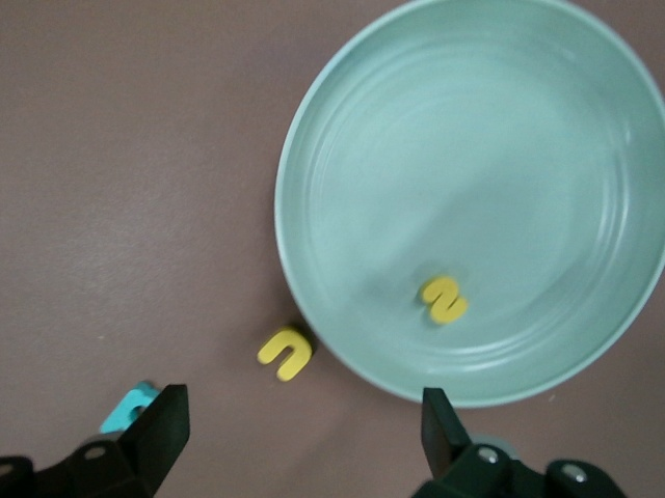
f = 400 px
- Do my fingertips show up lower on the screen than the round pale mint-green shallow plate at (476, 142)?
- yes
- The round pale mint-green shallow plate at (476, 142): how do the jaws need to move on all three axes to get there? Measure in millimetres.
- right: 85 mm, then up: 110 mm, then forward: 57 mm
